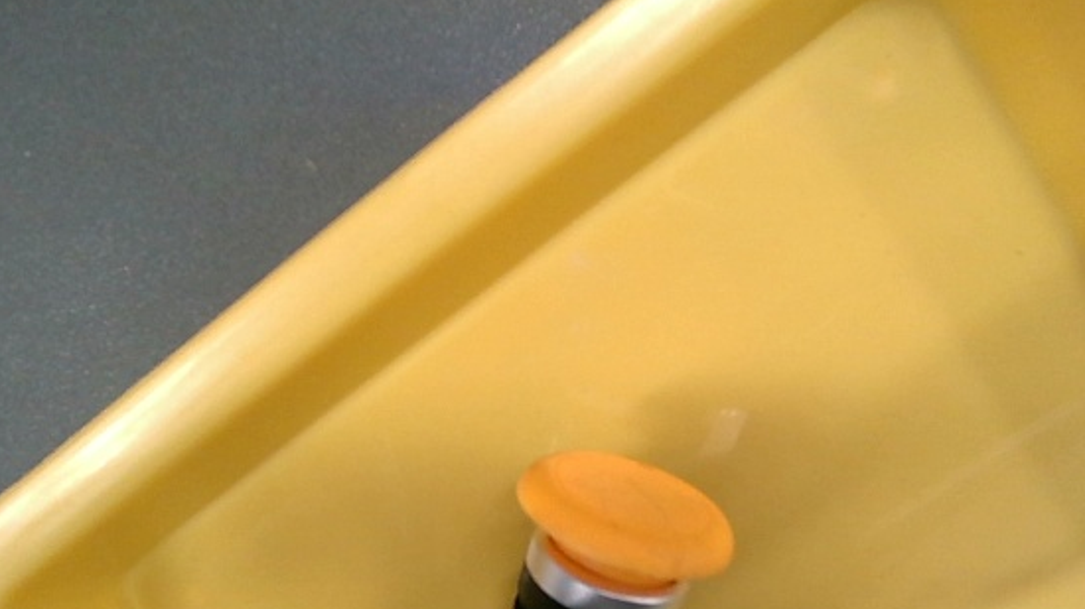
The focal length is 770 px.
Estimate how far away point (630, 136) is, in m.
0.139
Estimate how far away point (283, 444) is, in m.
0.165
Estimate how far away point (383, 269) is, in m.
0.130
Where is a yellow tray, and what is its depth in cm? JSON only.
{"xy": [831, 235], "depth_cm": 15.8}
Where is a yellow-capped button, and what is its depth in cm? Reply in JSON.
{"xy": [626, 525], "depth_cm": 13.0}
